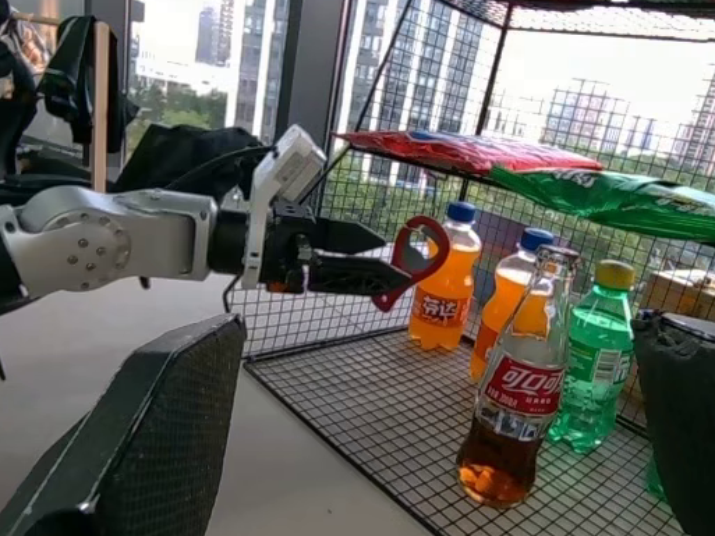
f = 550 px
> What distance is the point at (272, 195) from the camera at? Roughly is fine.
38 centimetres.
> For this image, determine the depth of the point at (382, 304). Roughly is fine.
46 centimetres.
> depth of the point at (325, 333) relative to the point at (462, 415), how much more
Roughly is fine.
11 centimetres.
> Which of these is closer to the viewer: the point at (135, 482) or the point at (403, 460)?
The point at (135, 482).
> Work out how far the point at (395, 262) is from the camera's viewpoint. Roughly is fine.
46 centimetres.
